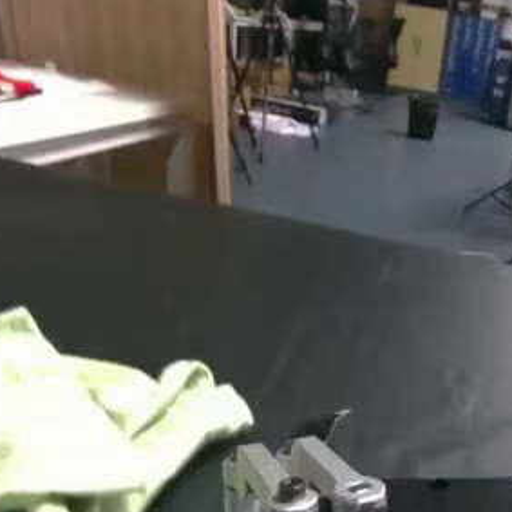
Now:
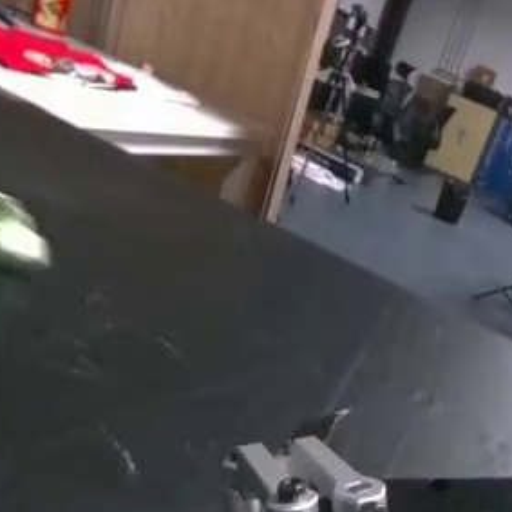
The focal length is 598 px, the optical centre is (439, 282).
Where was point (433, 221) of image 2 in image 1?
[408, 142]
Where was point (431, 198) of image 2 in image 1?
[401, 119]
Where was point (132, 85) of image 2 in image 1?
[36, 89]
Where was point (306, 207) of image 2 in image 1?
[276, 162]
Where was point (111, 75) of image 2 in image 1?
[9, 84]
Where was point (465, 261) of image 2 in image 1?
[449, 174]
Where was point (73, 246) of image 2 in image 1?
out of view
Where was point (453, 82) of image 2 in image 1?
out of view
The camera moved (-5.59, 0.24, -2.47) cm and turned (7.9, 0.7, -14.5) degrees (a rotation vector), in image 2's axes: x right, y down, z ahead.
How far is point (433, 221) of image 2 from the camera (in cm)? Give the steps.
Match in image 1: (408, 142)
Lens distortion: small
With the camera's turn undone = (408, 142) rotated by (-7.9, -0.7, 14.5) degrees = (427, 222)
Disparity in x = 427 − 433 = -6 px, too small to triangulate
Depth by eye ≈ 506.1 cm
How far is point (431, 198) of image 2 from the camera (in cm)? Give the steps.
Match in image 1: (401, 119)
Lens distortion: small
With the camera's turn undone = (401, 119) rotated by (-7.9, -0.7, 14.5) degrees = (426, 199)
Disparity in x = 426 − 431 = -5 px, too small to triangulate
Depth by eye ≈ 607.0 cm
